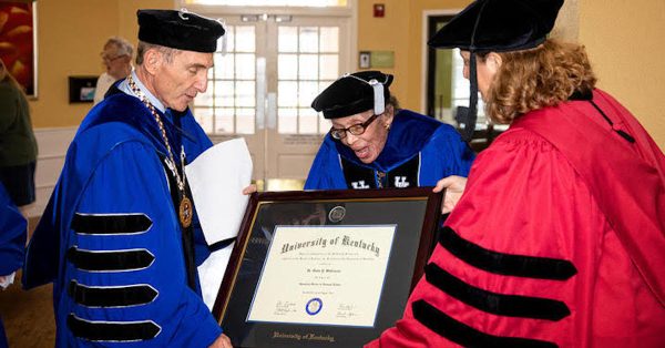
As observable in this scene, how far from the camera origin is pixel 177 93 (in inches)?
96.7

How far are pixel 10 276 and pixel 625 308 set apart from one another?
6.48 ft

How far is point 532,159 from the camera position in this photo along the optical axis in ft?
5.47

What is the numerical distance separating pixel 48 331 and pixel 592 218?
442 cm

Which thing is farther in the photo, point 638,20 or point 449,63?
point 449,63

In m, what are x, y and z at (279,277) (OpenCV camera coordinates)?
(-0.15, 0.30, 2.37)

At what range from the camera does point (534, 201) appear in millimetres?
1630

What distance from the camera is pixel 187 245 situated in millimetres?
2475

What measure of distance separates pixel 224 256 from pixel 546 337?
1.30 metres

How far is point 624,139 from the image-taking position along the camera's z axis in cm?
176

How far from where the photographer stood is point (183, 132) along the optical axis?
2.60m

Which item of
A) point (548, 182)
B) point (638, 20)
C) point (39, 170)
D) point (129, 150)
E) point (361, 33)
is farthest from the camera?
point (361, 33)

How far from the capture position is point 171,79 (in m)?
2.44

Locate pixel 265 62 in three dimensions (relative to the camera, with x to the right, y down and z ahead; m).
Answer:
(-0.95, -1.57, 11.59)

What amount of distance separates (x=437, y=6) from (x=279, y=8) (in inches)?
85.2

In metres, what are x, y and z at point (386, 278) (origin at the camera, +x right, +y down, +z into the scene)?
(0.15, 0.29, 2.24)

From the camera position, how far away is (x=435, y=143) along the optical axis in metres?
2.95

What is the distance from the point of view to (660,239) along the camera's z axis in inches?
67.4

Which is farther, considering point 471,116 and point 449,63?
point 449,63

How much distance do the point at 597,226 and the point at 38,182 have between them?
8.71 metres

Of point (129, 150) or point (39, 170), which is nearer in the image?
point (129, 150)

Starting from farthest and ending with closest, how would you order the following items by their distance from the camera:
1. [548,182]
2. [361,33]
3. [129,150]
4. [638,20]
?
[361,33] → [638,20] → [129,150] → [548,182]

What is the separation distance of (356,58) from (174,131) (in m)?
8.93
